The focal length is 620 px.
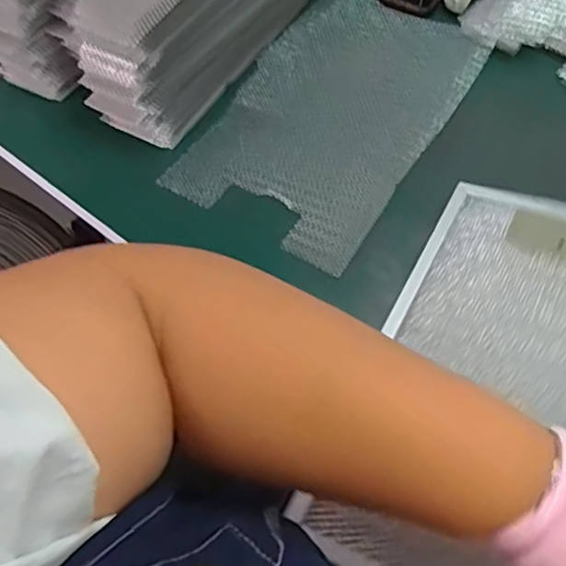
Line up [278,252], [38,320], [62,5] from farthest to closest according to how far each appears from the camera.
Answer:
[62,5] → [278,252] → [38,320]

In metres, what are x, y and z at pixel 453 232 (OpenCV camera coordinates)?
(0.149, -0.044, 0.533)

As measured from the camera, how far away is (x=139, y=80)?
21.53 inches

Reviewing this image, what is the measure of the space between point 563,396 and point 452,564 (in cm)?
14.2

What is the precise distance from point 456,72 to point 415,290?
0.829 ft

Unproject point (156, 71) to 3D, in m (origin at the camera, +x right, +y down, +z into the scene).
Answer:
(-0.111, -0.188, 0.551)

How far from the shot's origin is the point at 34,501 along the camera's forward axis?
0.663 feet

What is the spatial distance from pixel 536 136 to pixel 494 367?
26.4 cm

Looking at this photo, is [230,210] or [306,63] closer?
[230,210]

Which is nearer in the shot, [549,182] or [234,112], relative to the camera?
[549,182]

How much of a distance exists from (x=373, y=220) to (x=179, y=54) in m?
0.230

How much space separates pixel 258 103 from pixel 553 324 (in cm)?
34.9

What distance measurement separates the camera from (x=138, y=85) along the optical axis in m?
0.550

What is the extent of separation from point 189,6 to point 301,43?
0.463 ft

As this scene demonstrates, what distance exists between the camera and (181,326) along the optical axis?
0.278 meters

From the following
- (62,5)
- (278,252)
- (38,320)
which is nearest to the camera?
(38,320)

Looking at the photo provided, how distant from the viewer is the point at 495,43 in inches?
24.40

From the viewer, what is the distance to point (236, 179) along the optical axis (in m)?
0.582

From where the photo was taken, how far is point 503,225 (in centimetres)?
52.7

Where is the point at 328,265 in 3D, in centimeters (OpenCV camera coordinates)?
(3.9, -1.5, 52.8)

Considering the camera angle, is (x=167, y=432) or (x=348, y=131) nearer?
(x=167, y=432)

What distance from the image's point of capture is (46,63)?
2.048 ft

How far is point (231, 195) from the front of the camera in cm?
57.4
